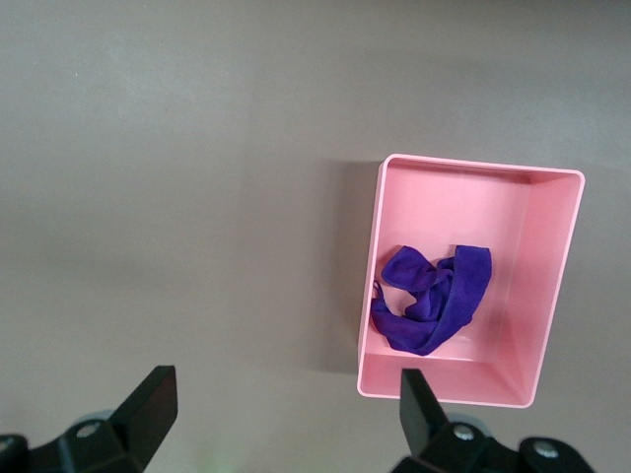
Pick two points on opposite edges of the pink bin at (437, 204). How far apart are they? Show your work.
Real size ~ 24.6 cm
Edges: (366, 271), (557, 293)
Size in the image = sqrt((557 - 366)**2 + (293 - 271)**2) = 192 px
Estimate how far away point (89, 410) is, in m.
0.638
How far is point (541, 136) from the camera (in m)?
0.534
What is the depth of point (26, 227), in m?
0.569
